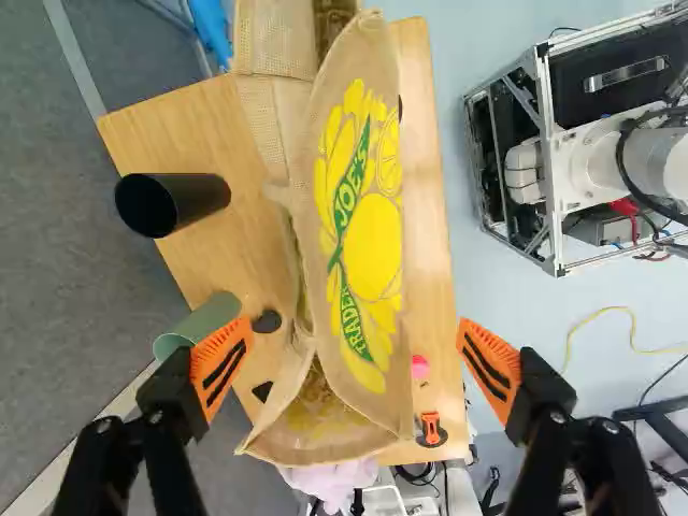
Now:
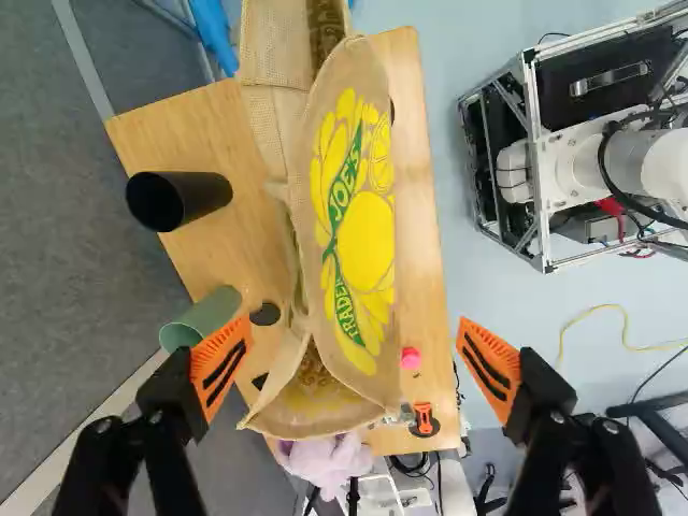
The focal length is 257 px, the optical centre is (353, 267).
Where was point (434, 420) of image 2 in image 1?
[442, 430]
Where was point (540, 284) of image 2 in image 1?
[549, 287]
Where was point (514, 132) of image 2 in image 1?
[522, 131]
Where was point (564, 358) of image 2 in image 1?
[572, 362]
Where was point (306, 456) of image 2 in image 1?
[310, 473]
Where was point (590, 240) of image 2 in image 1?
[603, 242]
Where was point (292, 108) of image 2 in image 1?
[295, 100]
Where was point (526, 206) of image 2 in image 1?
[535, 207]
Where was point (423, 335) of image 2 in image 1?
[431, 344]
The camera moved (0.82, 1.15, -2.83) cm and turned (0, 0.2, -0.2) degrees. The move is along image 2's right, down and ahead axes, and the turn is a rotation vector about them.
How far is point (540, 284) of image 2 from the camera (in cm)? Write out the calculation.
Same point in image 1: (549, 287)
Lens distortion: small
Corrected for the turn = (549, 287) rotated by (0, -0.2, 0.2) degrees = (548, 288)
Shift in x = 548 − 540 = 8 px, too small to triangulate
Depth ≈ 130.0 cm
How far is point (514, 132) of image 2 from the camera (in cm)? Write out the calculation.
Same point in image 1: (522, 131)
Lens distortion: small
Corrected for the turn = (522, 131) rotated by (0, -0.2, 0.2) degrees = (521, 132)
Shift in x = 521 − 514 = 7 px, too small to triangulate
Depth ≈ 76.7 cm
